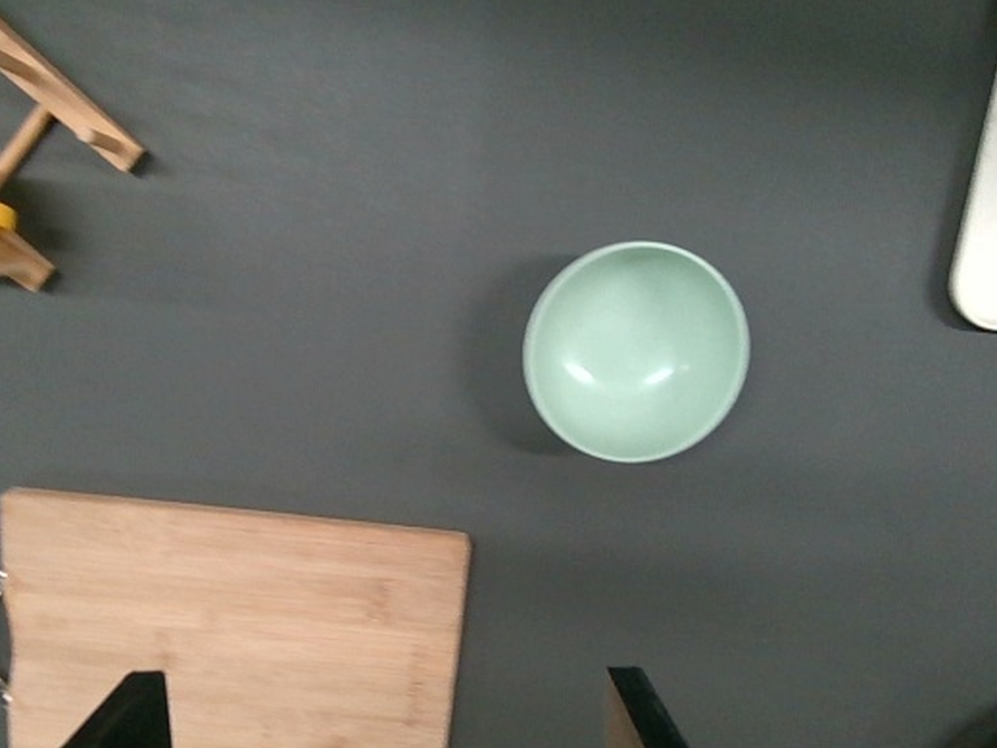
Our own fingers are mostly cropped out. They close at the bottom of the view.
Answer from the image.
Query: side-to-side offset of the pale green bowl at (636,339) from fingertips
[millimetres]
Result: right by 142 mm
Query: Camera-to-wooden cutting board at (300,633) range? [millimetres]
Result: 539 mm
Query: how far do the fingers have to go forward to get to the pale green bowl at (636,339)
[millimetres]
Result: 337 mm
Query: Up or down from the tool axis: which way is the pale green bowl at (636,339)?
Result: up
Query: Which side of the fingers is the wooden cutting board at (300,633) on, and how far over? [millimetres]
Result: left by 88 mm
